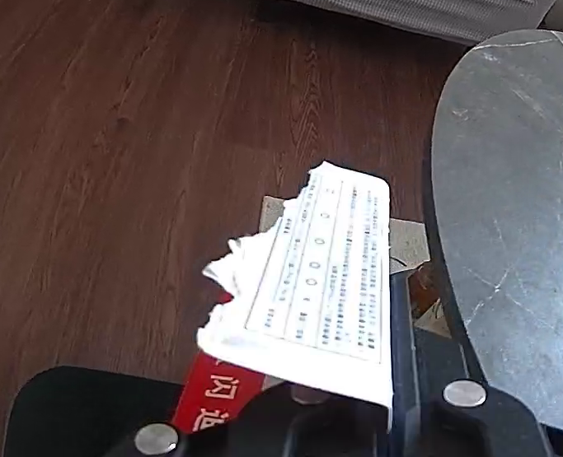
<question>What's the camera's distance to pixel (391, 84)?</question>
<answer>1.119 meters</answer>
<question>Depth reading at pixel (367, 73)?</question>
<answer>1.122 meters</answer>
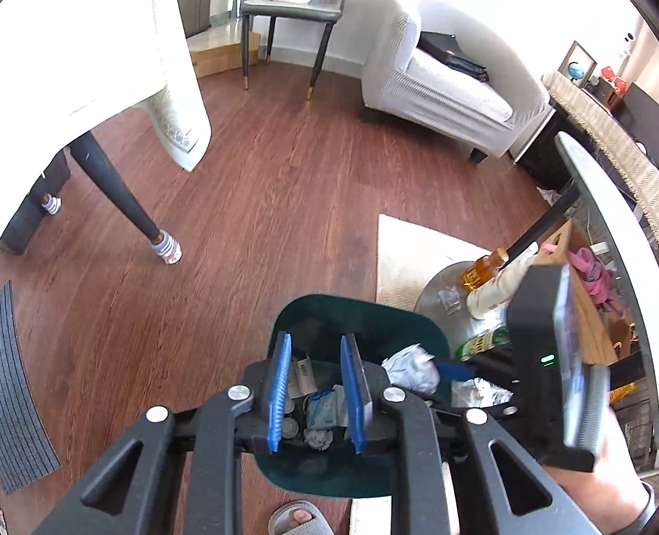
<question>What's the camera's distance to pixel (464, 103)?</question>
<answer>0.821 meters</answer>
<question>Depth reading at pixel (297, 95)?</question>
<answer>1.072 meters</answer>
